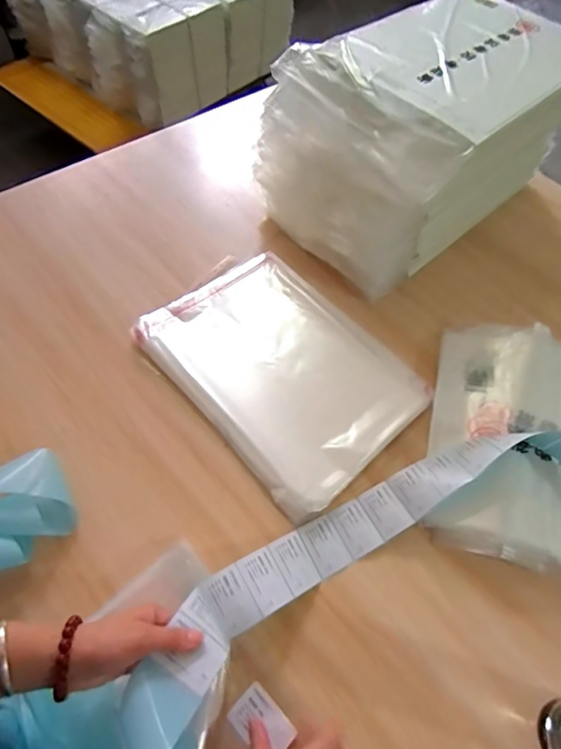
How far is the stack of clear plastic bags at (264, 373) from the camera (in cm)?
62.8
